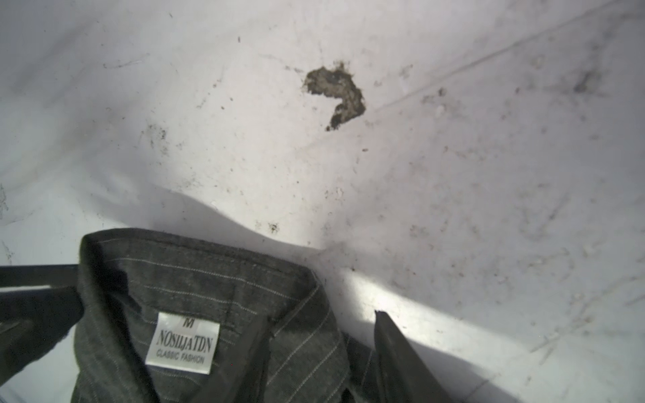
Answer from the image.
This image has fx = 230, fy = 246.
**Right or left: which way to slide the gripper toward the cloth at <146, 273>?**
Left

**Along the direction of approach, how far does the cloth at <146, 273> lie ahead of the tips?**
3.1 centimeters

